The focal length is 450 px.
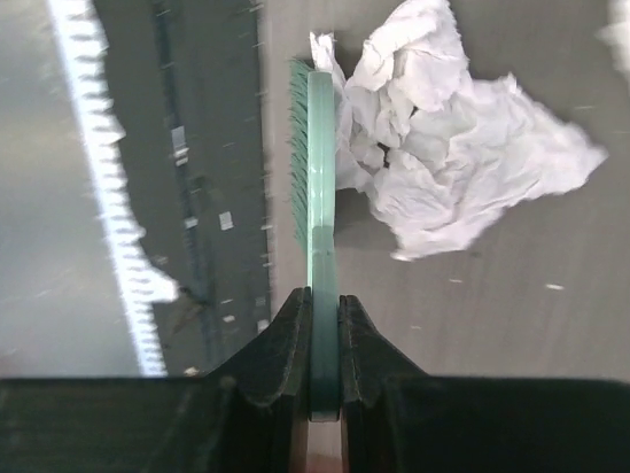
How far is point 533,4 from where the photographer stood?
0.695ft

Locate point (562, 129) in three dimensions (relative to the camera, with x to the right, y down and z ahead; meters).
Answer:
(0.130, -0.056, 0.230)

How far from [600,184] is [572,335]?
4.38 inches

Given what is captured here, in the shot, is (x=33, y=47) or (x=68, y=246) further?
(x=68, y=246)

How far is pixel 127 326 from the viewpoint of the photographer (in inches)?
15.53

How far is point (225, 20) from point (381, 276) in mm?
184

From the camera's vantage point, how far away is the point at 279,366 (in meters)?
0.083

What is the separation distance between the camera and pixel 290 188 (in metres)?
0.292

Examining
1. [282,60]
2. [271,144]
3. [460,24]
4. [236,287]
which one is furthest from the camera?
[236,287]

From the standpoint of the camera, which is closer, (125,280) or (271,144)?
(271,144)

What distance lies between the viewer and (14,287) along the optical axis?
1.320ft

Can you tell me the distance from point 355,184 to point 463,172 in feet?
0.200

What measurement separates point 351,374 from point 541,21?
21.5 cm

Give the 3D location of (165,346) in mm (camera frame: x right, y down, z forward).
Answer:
(-129, 95, 394)

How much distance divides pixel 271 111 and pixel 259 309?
154mm

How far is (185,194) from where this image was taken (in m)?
0.312

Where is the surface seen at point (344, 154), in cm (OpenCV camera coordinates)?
(1.7, -4.6, 25.3)

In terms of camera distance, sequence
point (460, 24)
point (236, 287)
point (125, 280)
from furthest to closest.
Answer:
point (125, 280) → point (236, 287) → point (460, 24)

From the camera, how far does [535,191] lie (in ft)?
0.803

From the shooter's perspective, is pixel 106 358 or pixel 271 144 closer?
pixel 271 144

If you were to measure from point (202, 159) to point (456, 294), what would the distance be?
0.191 m

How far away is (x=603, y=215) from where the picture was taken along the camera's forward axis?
9.94 inches

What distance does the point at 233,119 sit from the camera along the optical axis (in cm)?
27.7
